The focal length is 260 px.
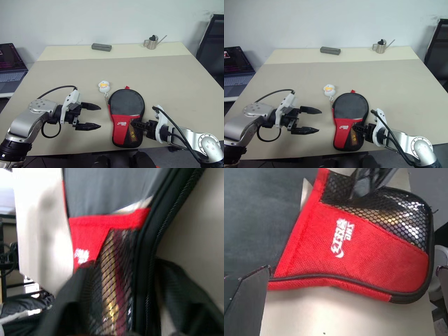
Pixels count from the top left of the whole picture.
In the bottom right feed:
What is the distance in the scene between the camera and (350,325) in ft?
0.61

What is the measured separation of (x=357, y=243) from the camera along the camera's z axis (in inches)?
7.94

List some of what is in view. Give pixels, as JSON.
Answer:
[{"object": "mesh pocket", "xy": [386, 218]}]

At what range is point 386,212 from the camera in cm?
22.3

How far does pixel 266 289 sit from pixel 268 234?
0.335ft

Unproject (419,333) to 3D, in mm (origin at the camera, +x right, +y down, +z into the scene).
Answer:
(64, 63, 196)

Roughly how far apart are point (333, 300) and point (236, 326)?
129mm

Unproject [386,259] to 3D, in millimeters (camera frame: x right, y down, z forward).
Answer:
(40, 6, 202)

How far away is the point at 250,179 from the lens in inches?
8.96

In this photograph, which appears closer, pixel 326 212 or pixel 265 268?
pixel 265 268

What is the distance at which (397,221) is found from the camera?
0.22 meters

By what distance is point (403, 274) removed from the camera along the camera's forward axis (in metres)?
0.20

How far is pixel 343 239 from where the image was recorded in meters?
0.20

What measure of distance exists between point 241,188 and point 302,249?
0.08m

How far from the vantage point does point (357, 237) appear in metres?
0.20

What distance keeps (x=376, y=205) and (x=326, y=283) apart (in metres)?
0.09

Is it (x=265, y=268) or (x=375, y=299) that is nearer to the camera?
(x=265, y=268)
